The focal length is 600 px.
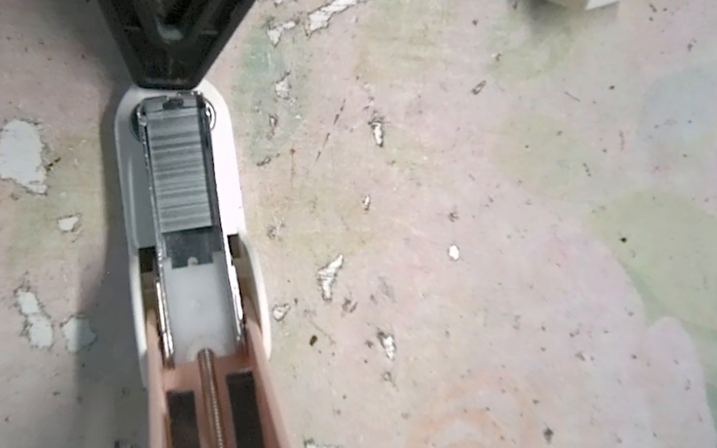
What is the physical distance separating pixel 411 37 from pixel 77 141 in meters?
0.09

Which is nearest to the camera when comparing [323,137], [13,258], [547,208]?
[13,258]

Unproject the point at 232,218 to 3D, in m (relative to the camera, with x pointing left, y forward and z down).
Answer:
(0.031, 0.138, -0.001)

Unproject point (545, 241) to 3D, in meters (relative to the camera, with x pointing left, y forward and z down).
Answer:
(-0.047, 0.173, 0.004)

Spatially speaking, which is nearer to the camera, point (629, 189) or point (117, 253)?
point (117, 253)

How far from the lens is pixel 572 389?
174mm

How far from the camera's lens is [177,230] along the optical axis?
0.421ft

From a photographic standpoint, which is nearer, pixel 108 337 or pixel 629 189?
pixel 108 337

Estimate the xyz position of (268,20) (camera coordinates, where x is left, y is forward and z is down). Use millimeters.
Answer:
(24, 149, -48)

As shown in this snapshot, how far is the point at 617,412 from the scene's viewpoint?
17.9 centimetres

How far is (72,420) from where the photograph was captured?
12.9 centimetres

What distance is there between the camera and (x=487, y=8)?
17.0 cm

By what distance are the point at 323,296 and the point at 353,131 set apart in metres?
0.04

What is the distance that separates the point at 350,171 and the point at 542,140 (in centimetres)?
5.5

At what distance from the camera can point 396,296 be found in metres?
0.16

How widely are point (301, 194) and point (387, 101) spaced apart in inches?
1.29

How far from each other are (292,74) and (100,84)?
48 mm

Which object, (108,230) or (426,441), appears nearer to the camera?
(108,230)

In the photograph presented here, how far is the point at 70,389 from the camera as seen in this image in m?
0.13

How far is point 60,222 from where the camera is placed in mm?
129

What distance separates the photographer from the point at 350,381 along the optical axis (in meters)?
0.15

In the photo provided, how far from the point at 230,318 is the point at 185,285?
0.01 meters

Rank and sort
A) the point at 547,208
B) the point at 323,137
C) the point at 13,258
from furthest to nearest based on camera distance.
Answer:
the point at 547,208 > the point at 323,137 > the point at 13,258
